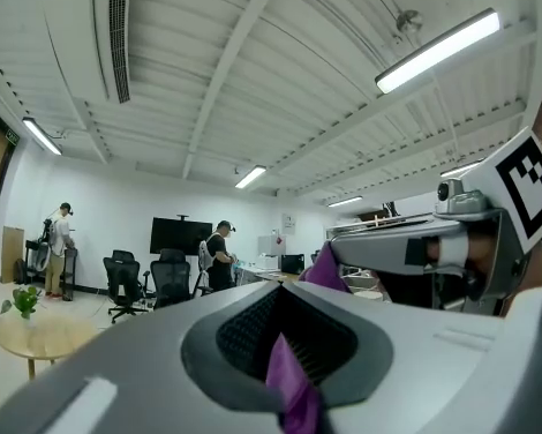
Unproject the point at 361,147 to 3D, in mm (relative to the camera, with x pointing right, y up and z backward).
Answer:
(1680, 1257, -2815)

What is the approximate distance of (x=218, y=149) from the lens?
9.931ft

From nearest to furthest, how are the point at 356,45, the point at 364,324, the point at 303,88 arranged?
the point at 364,324 < the point at 356,45 < the point at 303,88

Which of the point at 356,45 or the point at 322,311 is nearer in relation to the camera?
the point at 322,311

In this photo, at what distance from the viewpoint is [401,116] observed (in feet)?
6.484

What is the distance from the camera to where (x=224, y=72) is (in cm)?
147.3

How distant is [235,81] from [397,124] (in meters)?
2.526

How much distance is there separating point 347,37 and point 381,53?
0.447 metres

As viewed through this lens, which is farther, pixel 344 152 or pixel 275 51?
pixel 344 152

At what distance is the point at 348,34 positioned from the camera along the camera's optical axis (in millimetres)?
1055

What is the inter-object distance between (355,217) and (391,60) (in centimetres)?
463.4

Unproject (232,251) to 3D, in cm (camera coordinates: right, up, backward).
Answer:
(-93.2, -83.3, -419.6)

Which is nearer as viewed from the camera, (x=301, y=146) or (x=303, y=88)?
(x=303, y=88)

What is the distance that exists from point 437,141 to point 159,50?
4.425 metres

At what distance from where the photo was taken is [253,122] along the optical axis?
2386mm

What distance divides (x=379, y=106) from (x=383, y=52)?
28.96 inches

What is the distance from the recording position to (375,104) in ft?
6.016

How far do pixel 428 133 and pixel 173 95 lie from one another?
164.49 inches

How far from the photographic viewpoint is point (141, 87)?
159.0 cm

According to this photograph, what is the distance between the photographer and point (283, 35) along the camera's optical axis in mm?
1147

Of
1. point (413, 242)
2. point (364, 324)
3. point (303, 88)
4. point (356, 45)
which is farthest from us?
point (303, 88)

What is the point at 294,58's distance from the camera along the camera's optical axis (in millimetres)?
1395

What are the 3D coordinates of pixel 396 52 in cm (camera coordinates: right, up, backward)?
(137.4, 174.0, -111.9)
